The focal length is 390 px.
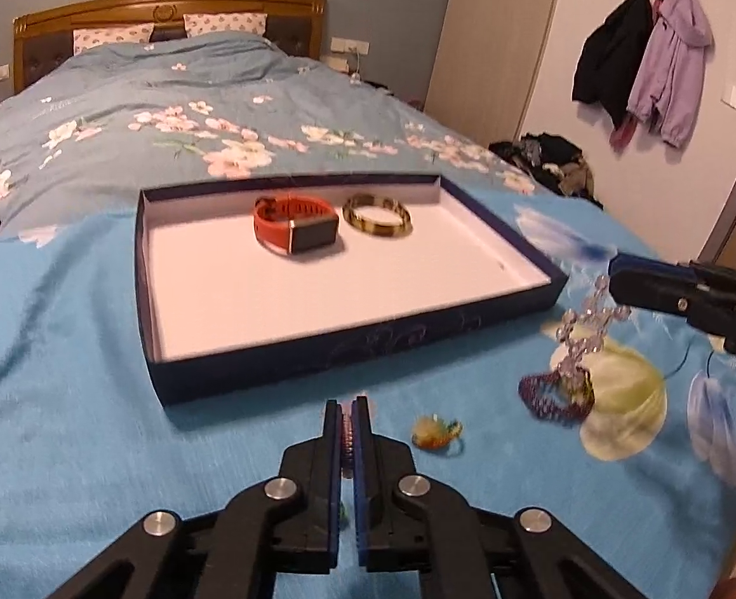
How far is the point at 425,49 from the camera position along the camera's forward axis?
2280 mm

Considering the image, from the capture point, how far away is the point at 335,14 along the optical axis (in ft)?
6.253

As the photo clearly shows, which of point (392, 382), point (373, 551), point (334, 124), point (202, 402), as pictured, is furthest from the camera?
point (334, 124)

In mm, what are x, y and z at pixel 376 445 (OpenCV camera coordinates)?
(2, 37, 95)

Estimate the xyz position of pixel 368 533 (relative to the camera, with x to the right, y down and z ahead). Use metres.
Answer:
(0.001, 0.047, 0.069)

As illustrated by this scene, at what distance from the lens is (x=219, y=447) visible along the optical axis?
0.158 metres

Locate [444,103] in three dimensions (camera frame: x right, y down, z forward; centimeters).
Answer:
(53.1, -132.6, 238.8)

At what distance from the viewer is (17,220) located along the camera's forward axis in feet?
1.147

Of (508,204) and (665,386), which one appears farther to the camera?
(508,204)

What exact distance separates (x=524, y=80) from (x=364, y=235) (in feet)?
6.665

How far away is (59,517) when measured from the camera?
105 mm

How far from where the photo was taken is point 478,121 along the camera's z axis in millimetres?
2150

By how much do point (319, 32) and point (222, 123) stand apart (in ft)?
5.285

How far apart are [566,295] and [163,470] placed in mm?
338

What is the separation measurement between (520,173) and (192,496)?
99.3cm

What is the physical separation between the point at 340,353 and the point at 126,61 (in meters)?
1.834

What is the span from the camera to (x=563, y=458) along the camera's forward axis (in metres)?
0.189

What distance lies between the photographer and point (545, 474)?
0.591ft

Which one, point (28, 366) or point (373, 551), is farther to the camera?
point (28, 366)

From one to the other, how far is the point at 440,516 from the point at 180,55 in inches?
76.20

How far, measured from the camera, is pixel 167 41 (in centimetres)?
148.4

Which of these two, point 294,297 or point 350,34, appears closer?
point 294,297

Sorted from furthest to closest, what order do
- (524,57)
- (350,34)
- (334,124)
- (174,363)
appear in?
(350,34)
(524,57)
(334,124)
(174,363)
